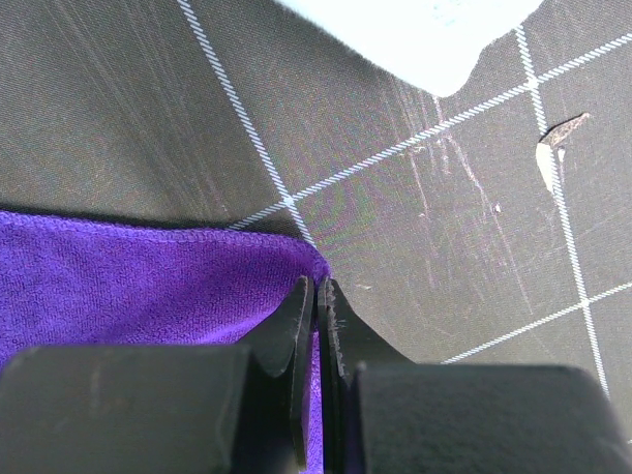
Input: how far point (x=129, y=317) from point (x=29, y=154)
Answer in cm.
Output: 7.4
Input: From the camera, how far is point (x=6, y=56) (cm)?
Output: 14.0
Input: I'd like to know the distance between point (x=6, y=56) and point (x=519, y=271). Answer in cm.
Output: 21.8
Input: How far is point (x=519, y=271) beyond point (x=196, y=25) as seen from the camera (cm)?
Output: 4.3
Input: Can you tell how far point (x=29, y=154) is from the camera (cm)?
Output: 15.2
